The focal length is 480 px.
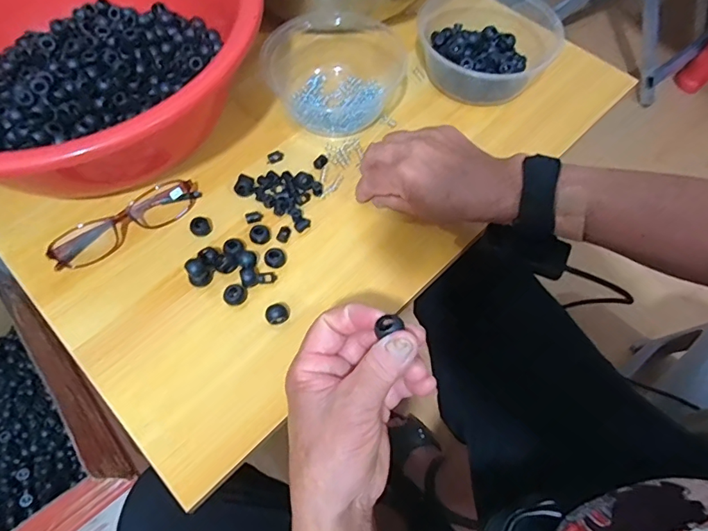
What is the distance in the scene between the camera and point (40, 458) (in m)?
0.610

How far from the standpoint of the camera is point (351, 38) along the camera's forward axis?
53.6 centimetres

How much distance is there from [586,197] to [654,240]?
0.172 feet

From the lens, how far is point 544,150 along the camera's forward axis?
21.71 inches

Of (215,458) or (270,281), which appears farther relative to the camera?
(270,281)

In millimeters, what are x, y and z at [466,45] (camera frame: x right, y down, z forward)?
(119, -233, 505)

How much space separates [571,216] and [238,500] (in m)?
0.364

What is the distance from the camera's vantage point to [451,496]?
2.233ft

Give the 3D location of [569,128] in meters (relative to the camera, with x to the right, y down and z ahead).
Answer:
(0.246, -0.157, 0.545)

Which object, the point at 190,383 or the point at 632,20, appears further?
the point at 632,20

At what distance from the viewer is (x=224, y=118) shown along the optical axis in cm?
48.9

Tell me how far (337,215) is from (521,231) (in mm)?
161

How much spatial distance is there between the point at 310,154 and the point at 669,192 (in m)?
0.300

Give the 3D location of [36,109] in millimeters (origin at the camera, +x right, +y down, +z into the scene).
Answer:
(-282, -138, 422)

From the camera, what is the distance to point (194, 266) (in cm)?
38.6

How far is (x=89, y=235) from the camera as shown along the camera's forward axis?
414 mm

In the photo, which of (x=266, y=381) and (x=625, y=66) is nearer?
(x=266, y=381)

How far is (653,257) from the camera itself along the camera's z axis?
1.099ft

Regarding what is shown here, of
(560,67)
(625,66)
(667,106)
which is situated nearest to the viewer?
(560,67)

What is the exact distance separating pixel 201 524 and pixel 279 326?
0.189 meters

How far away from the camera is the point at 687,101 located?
3.755 feet

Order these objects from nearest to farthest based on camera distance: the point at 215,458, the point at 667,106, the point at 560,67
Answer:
the point at 215,458
the point at 560,67
the point at 667,106

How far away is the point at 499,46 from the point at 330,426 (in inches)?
17.83
